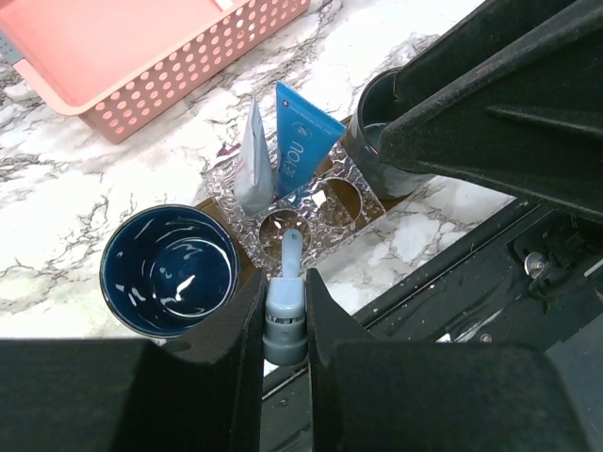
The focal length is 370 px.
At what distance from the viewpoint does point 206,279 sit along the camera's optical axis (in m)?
0.32

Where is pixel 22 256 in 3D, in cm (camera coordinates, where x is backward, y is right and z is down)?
(-33.8, -26.1, 2.4)

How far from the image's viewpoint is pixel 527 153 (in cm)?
11.1

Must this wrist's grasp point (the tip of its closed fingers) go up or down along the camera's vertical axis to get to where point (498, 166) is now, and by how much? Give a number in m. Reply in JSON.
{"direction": "up", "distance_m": 0.039}

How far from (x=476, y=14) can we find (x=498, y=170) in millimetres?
67

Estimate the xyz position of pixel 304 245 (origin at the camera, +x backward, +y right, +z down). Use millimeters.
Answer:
(-263, 0, 10)

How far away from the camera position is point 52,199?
35.0cm

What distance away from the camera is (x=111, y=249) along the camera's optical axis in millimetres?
242

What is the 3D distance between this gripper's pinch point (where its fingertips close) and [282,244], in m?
0.09

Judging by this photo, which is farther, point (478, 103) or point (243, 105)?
point (243, 105)

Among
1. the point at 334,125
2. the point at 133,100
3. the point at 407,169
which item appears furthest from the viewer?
the point at 133,100

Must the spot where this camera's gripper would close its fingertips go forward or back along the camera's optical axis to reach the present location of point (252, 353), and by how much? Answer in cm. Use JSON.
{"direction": "back", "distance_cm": 5.9}

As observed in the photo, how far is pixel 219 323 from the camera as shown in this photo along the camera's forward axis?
90 mm

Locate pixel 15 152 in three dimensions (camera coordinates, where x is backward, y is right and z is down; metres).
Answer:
(-0.354, -0.281, -0.076)

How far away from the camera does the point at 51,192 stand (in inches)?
13.82

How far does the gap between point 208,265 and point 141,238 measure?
0.226 ft

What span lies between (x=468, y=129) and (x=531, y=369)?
0.10 meters

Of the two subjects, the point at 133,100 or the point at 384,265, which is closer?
the point at 133,100

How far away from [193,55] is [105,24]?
134 millimetres

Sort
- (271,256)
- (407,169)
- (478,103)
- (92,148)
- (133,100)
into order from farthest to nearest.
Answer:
(92,148) > (133,100) > (271,256) > (407,169) > (478,103)

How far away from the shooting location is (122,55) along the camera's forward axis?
1.253 feet

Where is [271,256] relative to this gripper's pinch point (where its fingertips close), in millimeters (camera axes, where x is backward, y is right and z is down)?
(-110, -16, -1)

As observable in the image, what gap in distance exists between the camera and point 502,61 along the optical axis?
97 millimetres

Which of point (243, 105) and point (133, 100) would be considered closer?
point (133, 100)

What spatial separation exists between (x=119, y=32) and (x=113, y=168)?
15.0 cm

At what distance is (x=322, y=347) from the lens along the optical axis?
0.07m

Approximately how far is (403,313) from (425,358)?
35.7 cm
